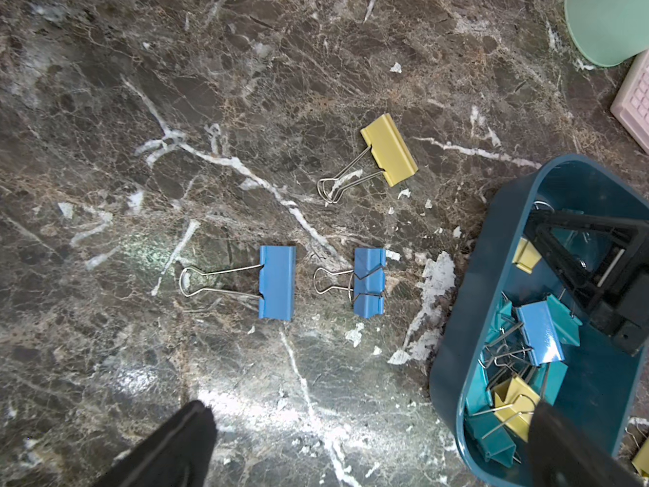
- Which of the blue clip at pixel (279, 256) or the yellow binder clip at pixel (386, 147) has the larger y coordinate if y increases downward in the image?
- the blue clip
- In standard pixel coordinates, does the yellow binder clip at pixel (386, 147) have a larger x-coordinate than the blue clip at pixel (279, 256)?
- yes
